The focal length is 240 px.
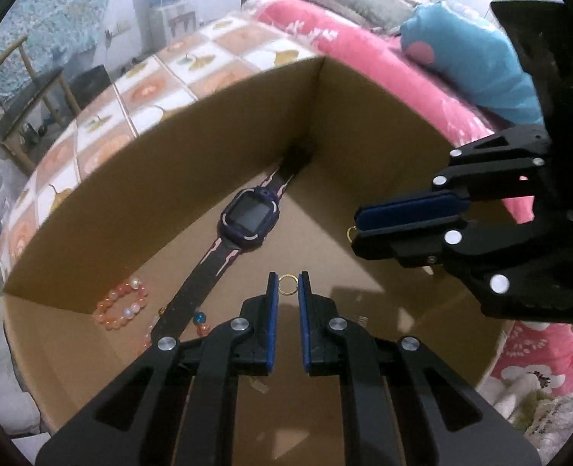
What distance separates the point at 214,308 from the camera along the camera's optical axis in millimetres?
179

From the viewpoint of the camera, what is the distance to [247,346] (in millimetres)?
75

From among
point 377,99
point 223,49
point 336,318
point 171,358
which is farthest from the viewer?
point 223,49

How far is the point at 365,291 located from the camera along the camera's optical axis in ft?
0.647

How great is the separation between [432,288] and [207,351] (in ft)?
0.731

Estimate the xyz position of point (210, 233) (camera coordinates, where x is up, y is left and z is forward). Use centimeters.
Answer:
(-0.1, 6.7, 20.0)

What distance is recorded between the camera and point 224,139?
0.502 feet

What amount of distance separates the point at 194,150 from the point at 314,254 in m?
0.130

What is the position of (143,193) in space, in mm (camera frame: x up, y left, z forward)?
(25, 93, 131)

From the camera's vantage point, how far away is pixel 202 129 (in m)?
0.131

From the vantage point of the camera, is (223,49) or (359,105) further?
(223,49)

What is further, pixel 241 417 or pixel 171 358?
pixel 241 417

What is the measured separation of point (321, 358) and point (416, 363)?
31mm

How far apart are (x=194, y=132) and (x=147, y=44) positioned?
1.750m

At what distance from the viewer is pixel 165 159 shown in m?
0.126

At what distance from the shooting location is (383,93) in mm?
136

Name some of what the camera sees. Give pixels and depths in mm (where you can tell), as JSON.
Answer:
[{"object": "pink bead bracelet", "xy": [121, 309]}, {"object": "open cardboard box", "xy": [164, 185], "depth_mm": 141}, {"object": "small gold ring", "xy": [287, 290]}, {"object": "dark purple smartwatch", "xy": [248, 219], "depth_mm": 194}, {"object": "pink floral blanket", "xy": [363, 55], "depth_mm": 311}, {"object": "blue pillow", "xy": [470, 62]}]

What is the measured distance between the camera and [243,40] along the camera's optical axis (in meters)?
0.303
